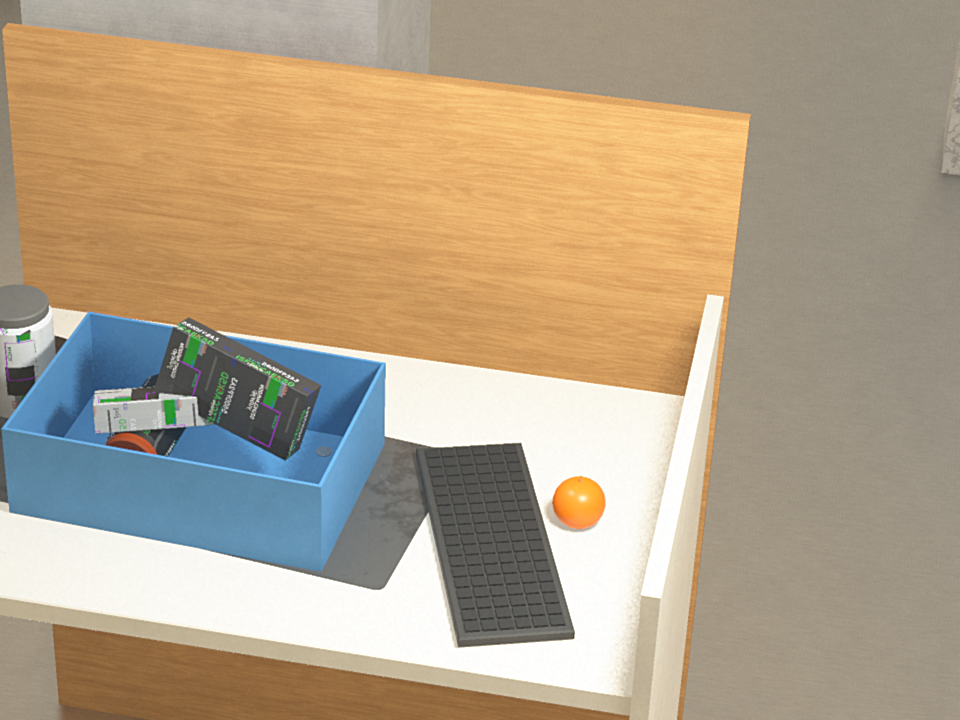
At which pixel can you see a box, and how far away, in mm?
(238, 388), 2714 mm

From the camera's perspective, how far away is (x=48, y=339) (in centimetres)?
285.0

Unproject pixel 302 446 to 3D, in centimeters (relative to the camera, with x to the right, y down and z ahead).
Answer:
(-21.6, 10.5, 286.2)

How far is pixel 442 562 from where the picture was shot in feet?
8.751

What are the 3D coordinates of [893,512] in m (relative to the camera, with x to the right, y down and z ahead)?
(0.746, 0.275, 4.235)

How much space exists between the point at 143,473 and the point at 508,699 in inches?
41.58

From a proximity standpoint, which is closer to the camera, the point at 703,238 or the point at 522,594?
the point at 522,594

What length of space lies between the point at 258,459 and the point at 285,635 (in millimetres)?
325

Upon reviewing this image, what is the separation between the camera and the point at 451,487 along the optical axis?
278.0cm

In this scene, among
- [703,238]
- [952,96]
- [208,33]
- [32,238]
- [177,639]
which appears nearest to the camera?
[177,639]

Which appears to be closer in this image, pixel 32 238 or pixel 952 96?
pixel 32 238

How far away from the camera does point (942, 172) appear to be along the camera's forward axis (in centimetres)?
529.4

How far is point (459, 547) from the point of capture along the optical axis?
105.72 inches

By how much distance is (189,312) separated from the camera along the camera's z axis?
3.267 m

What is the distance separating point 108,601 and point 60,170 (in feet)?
2.596

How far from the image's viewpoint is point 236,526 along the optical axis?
2661 mm

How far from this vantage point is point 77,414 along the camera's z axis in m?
2.893

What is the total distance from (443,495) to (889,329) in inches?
85.52
